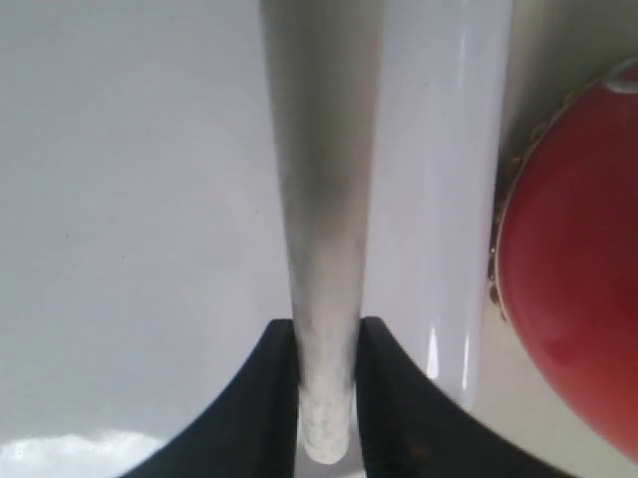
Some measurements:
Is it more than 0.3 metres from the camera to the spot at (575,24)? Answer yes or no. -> No.
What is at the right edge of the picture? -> It is a rounded, shiny red object that looks like part of a drum.
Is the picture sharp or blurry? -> Somewhat blurry and soft
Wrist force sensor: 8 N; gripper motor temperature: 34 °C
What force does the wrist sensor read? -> 8 N
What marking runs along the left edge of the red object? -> A row of small, round, stud-like bumps runs along its edge.
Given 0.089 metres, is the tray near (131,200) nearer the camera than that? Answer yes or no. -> No.
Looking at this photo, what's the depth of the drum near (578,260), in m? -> 0.127 metres.
